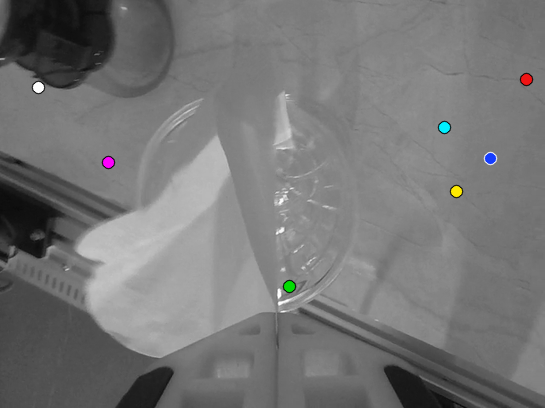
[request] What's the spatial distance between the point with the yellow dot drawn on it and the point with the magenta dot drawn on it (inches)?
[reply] Around 13.6 in.
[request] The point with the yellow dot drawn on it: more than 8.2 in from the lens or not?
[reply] Yes.
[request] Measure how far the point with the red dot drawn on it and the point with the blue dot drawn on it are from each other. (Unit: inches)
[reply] Around 2.5 in.
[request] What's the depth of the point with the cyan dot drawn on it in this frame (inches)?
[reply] Around 11.0 in.
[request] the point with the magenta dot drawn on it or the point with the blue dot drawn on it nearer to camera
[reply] The point with the blue dot drawn on it.
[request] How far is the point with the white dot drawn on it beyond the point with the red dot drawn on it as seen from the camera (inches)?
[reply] Around 3.7 in.
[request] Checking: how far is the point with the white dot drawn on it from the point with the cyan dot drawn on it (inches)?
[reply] Around 15.9 in.
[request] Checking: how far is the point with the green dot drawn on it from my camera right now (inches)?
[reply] Around 13.9 in.
